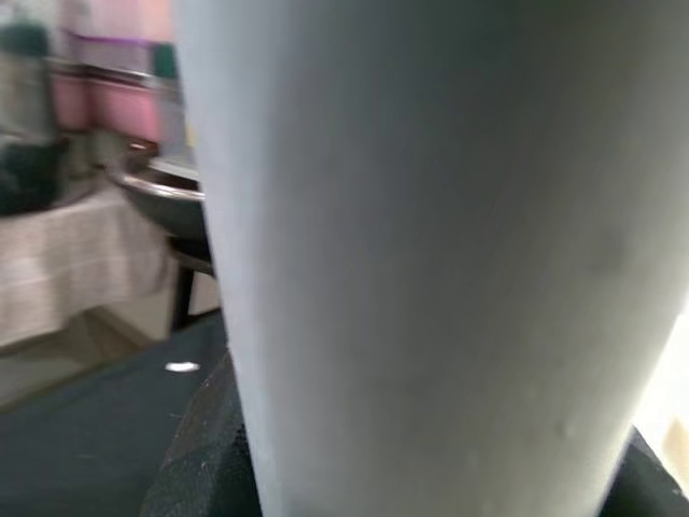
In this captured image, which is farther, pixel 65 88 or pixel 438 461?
pixel 65 88

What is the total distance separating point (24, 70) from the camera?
795 millimetres

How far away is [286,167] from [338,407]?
1.21 inches

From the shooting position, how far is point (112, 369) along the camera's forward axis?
0.372m

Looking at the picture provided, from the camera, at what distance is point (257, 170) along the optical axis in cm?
4.8

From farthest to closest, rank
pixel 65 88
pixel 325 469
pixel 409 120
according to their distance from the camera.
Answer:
pixel 65 88 > pixel 325 469 > pixel 409 120

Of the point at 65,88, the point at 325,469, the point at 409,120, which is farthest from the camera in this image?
the point at 65,88

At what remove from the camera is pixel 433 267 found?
46mm

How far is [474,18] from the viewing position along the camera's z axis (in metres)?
0.037

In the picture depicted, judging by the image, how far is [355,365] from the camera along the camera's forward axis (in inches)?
2.08

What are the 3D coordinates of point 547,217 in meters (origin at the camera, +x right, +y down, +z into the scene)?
(0.020, -0.003, 0.043)

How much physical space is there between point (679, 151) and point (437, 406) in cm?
3.8

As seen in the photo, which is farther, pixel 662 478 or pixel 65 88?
pixel 65 88

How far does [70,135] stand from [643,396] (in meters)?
0.982

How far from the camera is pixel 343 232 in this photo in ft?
0.152

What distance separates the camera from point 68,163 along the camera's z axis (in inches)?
32.86

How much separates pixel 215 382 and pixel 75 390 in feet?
1.114

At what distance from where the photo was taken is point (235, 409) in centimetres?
6.7

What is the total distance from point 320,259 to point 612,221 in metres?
0.030

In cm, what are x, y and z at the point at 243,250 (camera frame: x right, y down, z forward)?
(-1.2, 0.0, 5.4)

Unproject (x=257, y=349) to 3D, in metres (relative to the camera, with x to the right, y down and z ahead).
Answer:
(-0.011, 0.013, 0.058)
